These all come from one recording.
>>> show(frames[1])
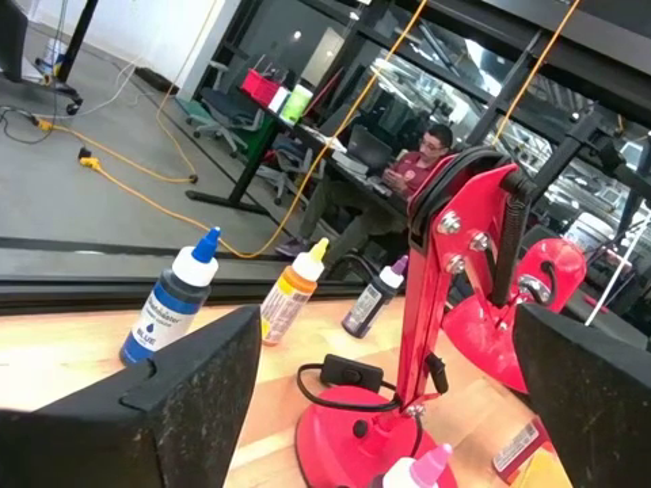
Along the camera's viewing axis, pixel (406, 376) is 11.2 inches out.
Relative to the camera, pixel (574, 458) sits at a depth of 3.1 inches.
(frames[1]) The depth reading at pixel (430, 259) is 7.1 inches.
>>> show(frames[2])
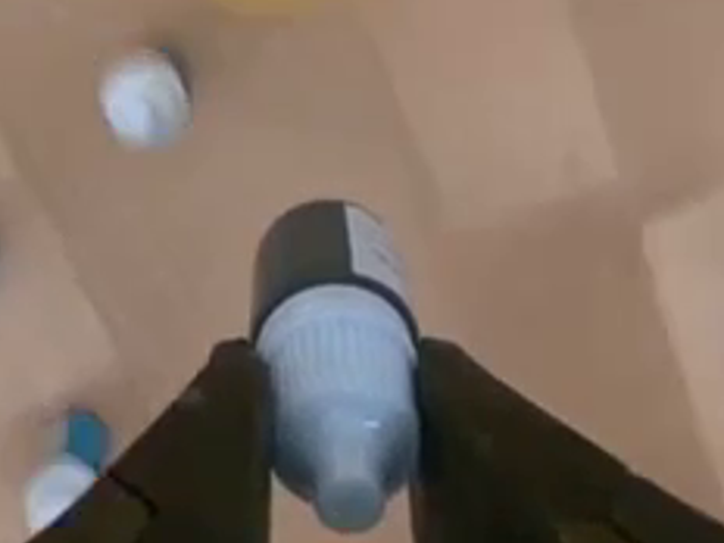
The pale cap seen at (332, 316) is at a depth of 4.0 inches.
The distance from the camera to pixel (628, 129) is 10.6 inches.
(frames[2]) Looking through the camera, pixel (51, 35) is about 9.3 inches away.
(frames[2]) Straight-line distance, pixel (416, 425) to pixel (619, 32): 7.4 inches.
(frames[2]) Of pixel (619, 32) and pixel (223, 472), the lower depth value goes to pixel (223, 472).
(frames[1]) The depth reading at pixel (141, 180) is 105.3 inches.
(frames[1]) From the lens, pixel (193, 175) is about 123.1 inches away.
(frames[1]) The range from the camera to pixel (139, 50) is 143.4 inches.
